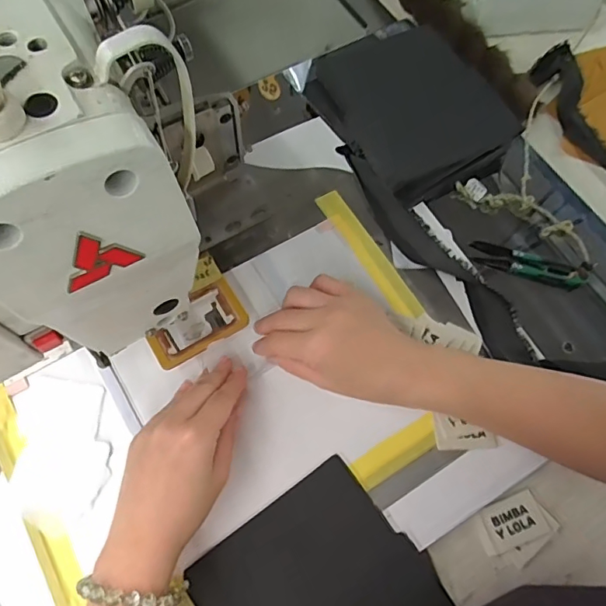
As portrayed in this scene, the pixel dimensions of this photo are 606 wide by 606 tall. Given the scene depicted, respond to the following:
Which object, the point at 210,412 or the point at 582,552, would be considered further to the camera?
the point at 582,552

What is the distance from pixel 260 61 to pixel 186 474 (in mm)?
453

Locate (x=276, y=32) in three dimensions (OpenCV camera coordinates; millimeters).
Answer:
(-31, -311, 576)

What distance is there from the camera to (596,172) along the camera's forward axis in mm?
533

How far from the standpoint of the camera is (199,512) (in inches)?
12.89

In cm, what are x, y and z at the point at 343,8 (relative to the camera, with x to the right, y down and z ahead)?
(4.8, -35.1, 59.7)

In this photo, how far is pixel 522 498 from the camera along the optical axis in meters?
0.405

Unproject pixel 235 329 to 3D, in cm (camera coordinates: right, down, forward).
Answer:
(-5.6, 2.2, 41.5)

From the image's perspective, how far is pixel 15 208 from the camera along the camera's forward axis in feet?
0.628

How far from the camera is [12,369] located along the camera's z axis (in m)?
0.286

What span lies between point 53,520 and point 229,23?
0.525 meters

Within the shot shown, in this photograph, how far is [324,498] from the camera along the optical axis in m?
0.390

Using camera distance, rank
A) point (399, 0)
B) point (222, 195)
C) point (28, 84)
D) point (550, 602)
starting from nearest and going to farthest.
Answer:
point (28, 84), point (550, 602), point (222, 195), point (399, 0)

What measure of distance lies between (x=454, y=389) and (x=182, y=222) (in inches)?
8.83

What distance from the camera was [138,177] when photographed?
211mm

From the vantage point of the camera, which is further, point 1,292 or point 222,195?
point 222,195

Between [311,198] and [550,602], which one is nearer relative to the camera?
[550,602]

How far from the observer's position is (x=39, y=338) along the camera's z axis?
282 millimetres

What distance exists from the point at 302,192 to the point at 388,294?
0.130m

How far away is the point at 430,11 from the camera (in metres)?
0.578

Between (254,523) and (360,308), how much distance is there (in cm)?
18.2

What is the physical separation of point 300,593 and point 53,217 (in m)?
0.315

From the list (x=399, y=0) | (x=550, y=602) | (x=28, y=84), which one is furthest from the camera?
(x=399, y=0)
